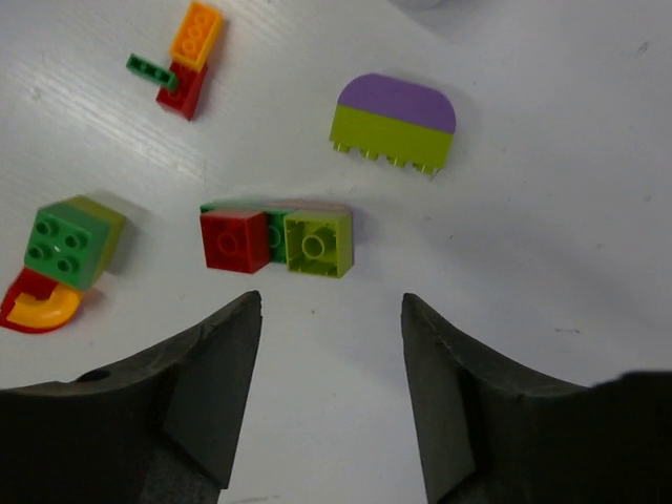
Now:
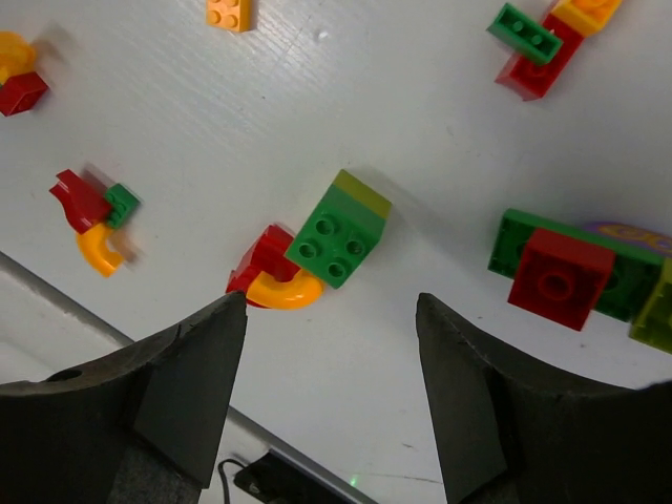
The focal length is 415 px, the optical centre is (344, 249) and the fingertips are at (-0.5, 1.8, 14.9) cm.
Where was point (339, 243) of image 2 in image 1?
[59, 240]
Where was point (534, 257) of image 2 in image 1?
[207, 224]
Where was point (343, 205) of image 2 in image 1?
[63, 211]
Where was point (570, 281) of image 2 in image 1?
[233, 236]
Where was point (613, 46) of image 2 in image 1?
[229, 80]
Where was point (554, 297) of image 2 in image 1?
[230, 253]
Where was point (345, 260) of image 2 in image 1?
[71, 256]
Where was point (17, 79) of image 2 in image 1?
out of view
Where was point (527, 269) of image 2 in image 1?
[207, 235]
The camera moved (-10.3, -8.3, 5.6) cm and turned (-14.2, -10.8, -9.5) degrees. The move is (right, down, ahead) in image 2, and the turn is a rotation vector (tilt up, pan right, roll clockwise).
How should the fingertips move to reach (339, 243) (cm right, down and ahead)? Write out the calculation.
Same point in image 1: (59, 240)
Lens distortion: small
With the camera's turn undone = (59, 240) rotated by (14.2, 10.8, 9.5) degrees = (165, 102)
Disparity in x = 165 - 339 = -174 px
Pixels from centre = 165 - 344 = -179 px
Depth = (focal length * move right - pixels from centre * move ahead) / disparity = (415 * (-10.3) - (-179) * 5.6) / (-174) = (-4274.5 - (-1002.4)) / (-174) = -3272.1 / (-174) = 18.8 cm
Right of the camera = (x - centre x) * depth / focal length = (339 - 344) * 18.8 / 415 = -0.2 cm
Down from the camera = (y - centre y) * depth / focal length = (243 - 249) * 18.8 / 415 = -0.3 cm
From the fingertips = (right, down, depth) - fingertips = (-0.2, -0.3, 18.8) - (-0.5, 1.8, 14.9) = (0.3, -2.1, 3.9) cm
Is that point where the fingertips would close? no
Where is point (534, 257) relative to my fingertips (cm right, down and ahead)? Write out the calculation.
Same point in image 1: (207, 224)
Lens distortion: small
With the camera's turn undone = (207, 224) rotated by (14.2, 10.8, 9.5) degrees = (299, 104)
Disparity in x = 299 - 534 = -235 px
Pixels from centre = 299 - 344 = -45 px
Depth = (focal length * move right - pixels from centre * move ahead) / disparity = (415 * (-10.3) - (-45) * 5.6) / (-235) = (-4274.5 - (-252)) / (-235) = -4022.5 / (-235) = 17.1 cm
Right of the camera = (x - centre x) * depth / focal length = (534 - 344) * 17.1 / 415 = 7.8 cm
Down from the camera = (y - centre y) * depth / focal length = (257 - 249) * 17.1 / 415 = 0.3 cm
From the fingertips = (right, down, depth) - fingertips = (7.8, 0.3, 17.1) - (-0.5, 1.8, 14.9) = (8.3, -1.5, 2.2) cm
Is that point where the fingertips would close? no
